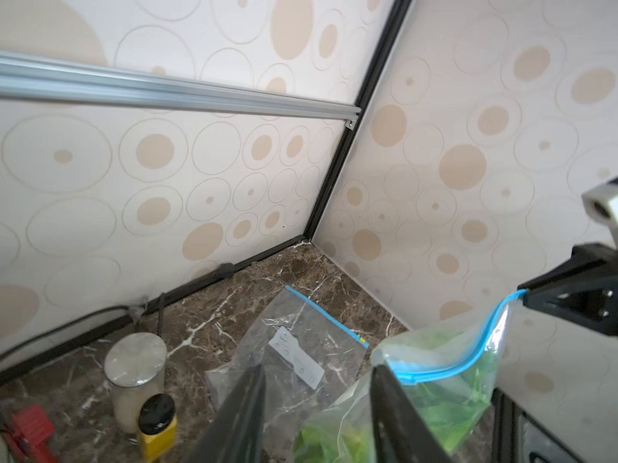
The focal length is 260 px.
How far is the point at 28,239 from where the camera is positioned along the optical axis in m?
0.367

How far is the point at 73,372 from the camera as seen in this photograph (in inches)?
17.35

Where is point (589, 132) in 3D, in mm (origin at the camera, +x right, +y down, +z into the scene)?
(556, -184, 496)

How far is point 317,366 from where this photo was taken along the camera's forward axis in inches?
23.20

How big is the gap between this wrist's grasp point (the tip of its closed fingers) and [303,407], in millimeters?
509

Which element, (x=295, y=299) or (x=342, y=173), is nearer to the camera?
(x=295, y=299)

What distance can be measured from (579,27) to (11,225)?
96.5cm

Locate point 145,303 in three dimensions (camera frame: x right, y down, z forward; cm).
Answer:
(-36.3, 15.0, 58.7)

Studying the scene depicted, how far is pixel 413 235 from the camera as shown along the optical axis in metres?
0.769

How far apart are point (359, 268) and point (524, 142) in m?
0.561

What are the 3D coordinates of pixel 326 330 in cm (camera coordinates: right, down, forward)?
(4.6, 24.1, 67.4)

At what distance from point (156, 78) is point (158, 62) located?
0.027 metres

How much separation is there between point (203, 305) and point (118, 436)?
252mm

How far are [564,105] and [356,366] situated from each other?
2.256 feet

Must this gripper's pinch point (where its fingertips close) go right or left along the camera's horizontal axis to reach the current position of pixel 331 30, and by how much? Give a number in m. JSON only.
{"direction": "right", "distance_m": 0.045}

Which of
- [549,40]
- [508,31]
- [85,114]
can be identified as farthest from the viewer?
[508,31]

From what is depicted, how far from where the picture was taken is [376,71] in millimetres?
697

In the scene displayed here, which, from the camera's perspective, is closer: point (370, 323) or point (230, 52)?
point (230, 52)

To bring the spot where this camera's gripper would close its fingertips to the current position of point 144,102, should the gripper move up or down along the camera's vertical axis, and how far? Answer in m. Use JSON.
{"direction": "up", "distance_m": 0.206}

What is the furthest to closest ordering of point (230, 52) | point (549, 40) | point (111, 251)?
point (549, 40) > point (111, 251) > point (230, 52)

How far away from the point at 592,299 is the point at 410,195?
0.518 m

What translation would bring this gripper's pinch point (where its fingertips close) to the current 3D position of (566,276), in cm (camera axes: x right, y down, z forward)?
(27.0, -0.6, 17.1)

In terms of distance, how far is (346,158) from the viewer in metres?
0.845

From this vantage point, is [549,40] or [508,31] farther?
[508,31]

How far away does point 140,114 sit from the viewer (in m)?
0.378

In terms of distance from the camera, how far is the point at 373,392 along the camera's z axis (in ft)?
0.289

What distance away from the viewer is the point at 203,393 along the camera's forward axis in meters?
0.481
